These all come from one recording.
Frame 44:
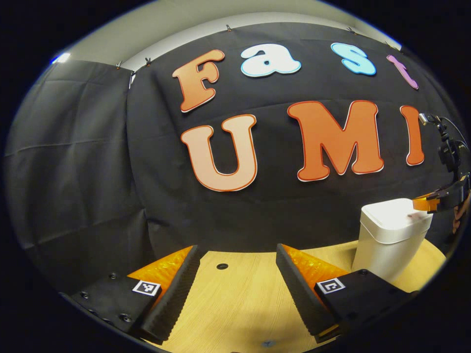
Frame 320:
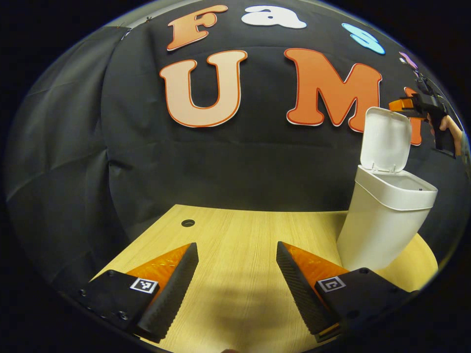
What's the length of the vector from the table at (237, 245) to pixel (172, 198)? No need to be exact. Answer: 13 inches.
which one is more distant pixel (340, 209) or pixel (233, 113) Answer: Pixel (340, 209).
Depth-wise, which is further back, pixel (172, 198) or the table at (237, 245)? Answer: Pixel (172, 198).
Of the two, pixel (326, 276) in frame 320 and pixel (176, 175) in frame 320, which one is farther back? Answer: Pixel (176, 175) in frame 320.
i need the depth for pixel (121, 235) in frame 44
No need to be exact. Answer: 18 inches.
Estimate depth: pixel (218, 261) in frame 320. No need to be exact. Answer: 15 inches.
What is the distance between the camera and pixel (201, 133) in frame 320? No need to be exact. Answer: 18 inches.
